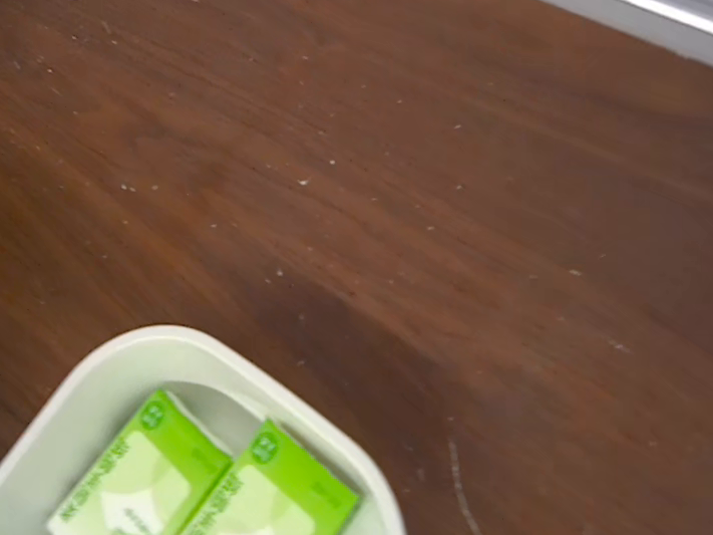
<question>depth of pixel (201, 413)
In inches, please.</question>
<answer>Somewhere near 12.4 in.</answer>
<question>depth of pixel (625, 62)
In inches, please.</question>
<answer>Somewhere near 15.5 in.</answer>
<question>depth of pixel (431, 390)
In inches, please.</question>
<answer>Somewhere near 13.1 in.</answer>
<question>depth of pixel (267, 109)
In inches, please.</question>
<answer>Somewhere near 16.1 in.</answer>
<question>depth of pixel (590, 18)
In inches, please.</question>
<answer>Somewhere near 16.0 in.</answer>
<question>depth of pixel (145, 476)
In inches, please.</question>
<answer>Somewhere near 11.6 in.</answer>
